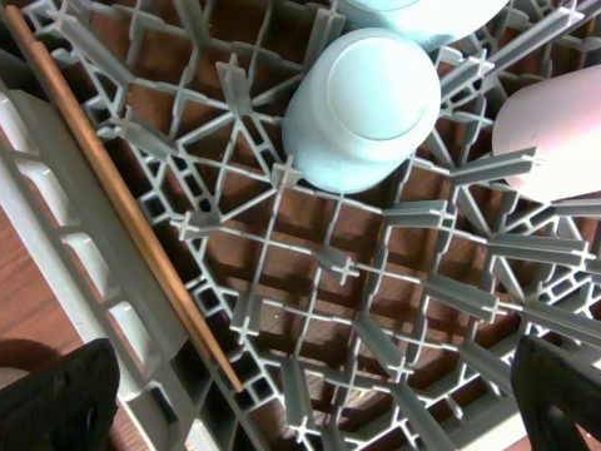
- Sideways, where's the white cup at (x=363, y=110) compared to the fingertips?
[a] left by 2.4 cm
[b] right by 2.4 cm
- [b] right by 2.4 cm
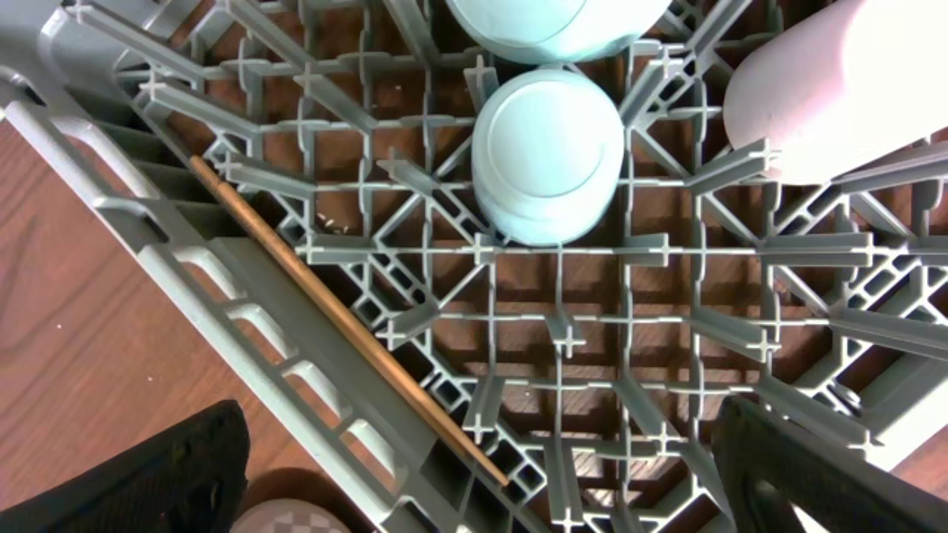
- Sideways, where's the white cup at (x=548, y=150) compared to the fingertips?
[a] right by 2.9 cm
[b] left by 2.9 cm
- [a] right by 2.9 cm
